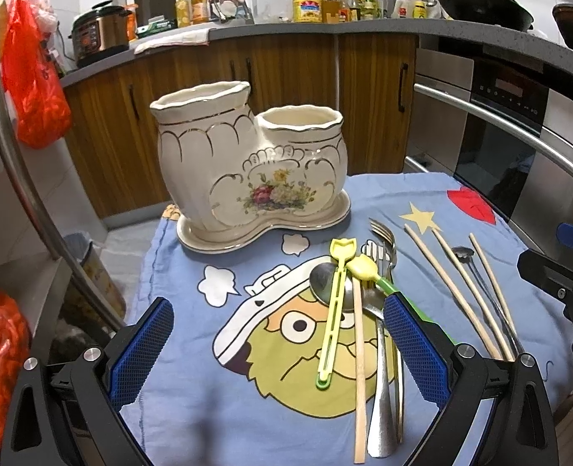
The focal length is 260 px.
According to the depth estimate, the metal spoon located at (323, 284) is 21.7 centimetres from the camera.
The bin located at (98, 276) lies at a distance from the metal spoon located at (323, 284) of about 73.0 centimetres.
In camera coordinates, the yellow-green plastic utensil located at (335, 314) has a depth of 19.0 centimetres.
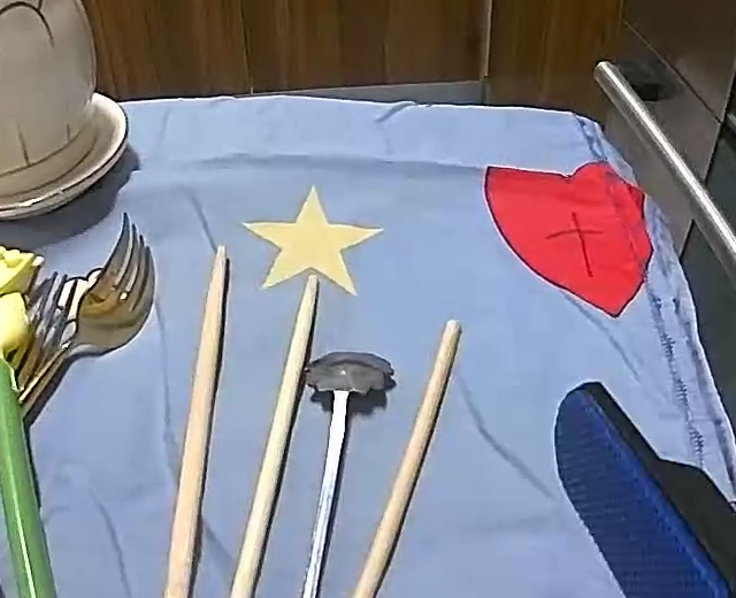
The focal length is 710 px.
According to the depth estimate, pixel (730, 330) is 50.6 centimetres from the camera.
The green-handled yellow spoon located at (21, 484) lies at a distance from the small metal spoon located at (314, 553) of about 8.6 centimetres.
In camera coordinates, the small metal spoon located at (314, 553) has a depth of 18.2 centimetres.
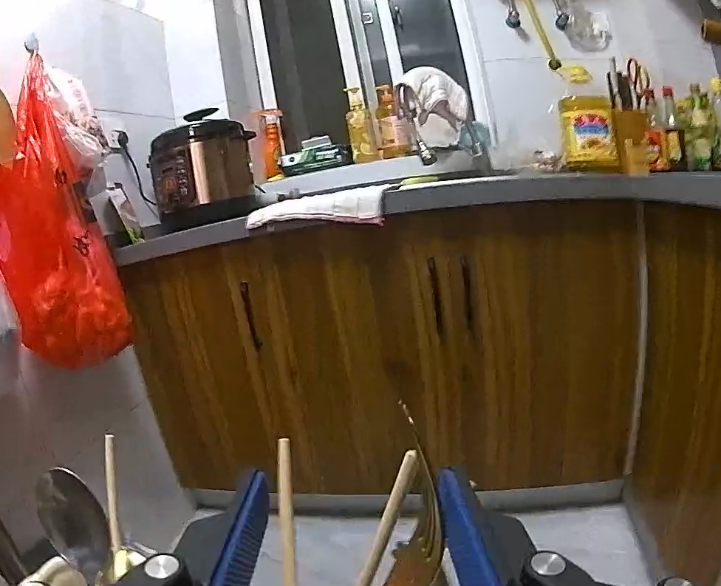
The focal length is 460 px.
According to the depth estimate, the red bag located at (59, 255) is 74.0 centimetres from the camera.
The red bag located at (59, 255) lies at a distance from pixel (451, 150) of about 103.3 centimetres.
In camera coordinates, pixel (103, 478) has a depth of 88.5 centimetres.
